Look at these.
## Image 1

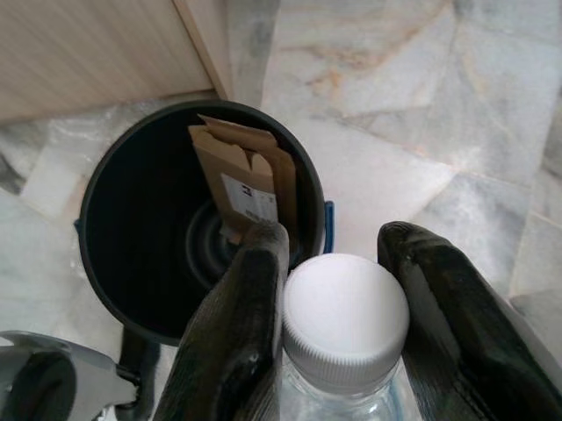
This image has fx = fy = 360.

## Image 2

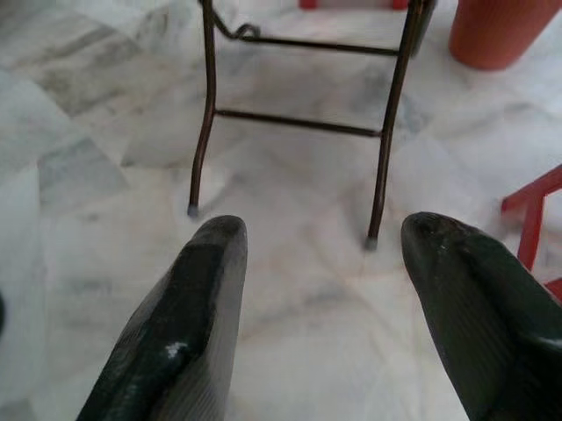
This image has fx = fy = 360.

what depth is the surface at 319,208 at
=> Close to 82.4 cm.
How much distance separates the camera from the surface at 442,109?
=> The camera is 88.7 cm from the surface at 442,109.
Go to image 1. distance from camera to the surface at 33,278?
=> About 70.8 cm from the camera.
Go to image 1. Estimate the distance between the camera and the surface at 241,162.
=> I'd estimate 46.5 cm.
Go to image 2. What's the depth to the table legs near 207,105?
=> 76.0 cm from the camera.
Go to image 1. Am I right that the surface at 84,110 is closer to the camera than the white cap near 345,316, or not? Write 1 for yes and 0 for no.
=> 0
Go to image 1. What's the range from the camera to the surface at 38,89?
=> The camera is 59.6 cm from the surface at 38,89.
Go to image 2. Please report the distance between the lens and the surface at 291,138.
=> Depth: 89.4 cm.
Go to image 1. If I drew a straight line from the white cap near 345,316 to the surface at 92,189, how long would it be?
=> ~41.9 cm
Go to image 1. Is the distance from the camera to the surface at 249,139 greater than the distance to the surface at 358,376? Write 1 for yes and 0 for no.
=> 1
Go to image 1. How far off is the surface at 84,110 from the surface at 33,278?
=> Looks like 35.4 cm.
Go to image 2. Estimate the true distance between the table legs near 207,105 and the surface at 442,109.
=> The distance is about 58.0 cm.
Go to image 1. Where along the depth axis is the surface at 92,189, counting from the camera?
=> It's roughly 41.6 cm from the lens.
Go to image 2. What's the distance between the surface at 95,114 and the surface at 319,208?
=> About 68.6 cm apart.
